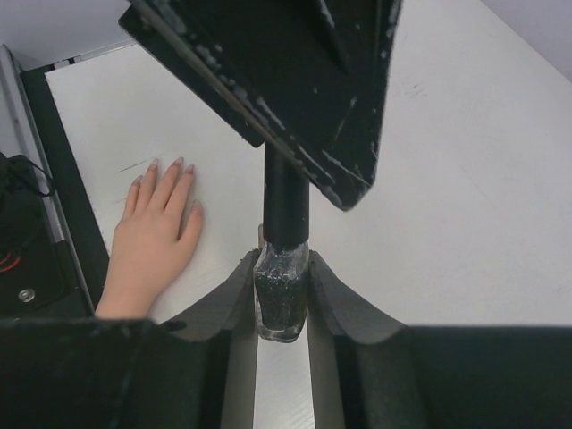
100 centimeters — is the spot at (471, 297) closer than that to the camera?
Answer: yep
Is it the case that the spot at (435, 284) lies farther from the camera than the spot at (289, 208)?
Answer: yep
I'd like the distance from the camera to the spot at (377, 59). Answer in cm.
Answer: It's roughly 8.6 centimeters from the lens.
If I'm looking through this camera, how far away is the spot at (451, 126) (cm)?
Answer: Its depth is about 49.1 centimeters.
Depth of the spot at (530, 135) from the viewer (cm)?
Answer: Estimated at 49.1 centimeters.
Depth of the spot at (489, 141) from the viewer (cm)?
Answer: 48.4 centimeters from the camera.
